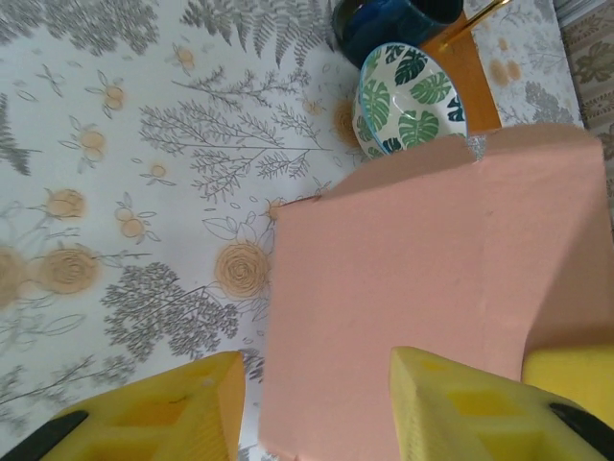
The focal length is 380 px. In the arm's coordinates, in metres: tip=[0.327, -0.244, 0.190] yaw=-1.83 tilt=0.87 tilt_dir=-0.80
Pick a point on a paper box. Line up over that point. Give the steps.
Paper box: at (439, 252)
Where the gripper would land: (176, 346)
Error right in the image ≈ 0.077 m
Error up in the image ≈ 0.041 m
Image right, in the arm's axes = (cos(yaw), sin(yaw)) = (cos(-1.83), sin(-1.83)) = (-0.256, -0.967)
Image up, in the arm's axes = (-sin(yaw), cos(yaw)) = (0.967, -0.256)
Move = error right × image right + error up × image up = 0.077 × (-0.256, -0.967) + 0.041 × (0.967, -0.256) = (0.020, -0.085) m
Target = tip + move = (0.327, -0.244) + (0.020, -0.085) = (0.347, -0.329) m
Distance to move = √(0.020² + (-0.085)²) = 0.087 m
Lined up already (within 0.02 m)? 0.087 ≥ 0.02, so no
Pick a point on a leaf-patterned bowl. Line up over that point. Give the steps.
Leaf-patterned bowl: at (408, 105)
Where the gripper would land: (176, 346)
Error right in the image ≈ 0.195 m
Error up in the image ≈ 0.220 m
Image right, in the arm's axes = (cos(yaw), sin(yaw)) = (cos(-1.83), sin(-1.83)) = (-0.256, -0.967)
Image up, in the arm's axes = (-sin(yaw), cos(yaw)) = (0.967, -0.256)
Move = error right × image right + error up × image up = 0.195 × (-0.256, -0.967) + 0.220 × (0.967, -0.256) = (0.163, -0.245) m
Target = tip + move = (0.327, -0.244) + (0.163, -0.245) = (0.490, -0.489) m
Distance to move = √(0.163² + (-0.245)²) = 0.294 m
Lined up already (within 0.02 m)? 0.294 ≥ 0.02, so no
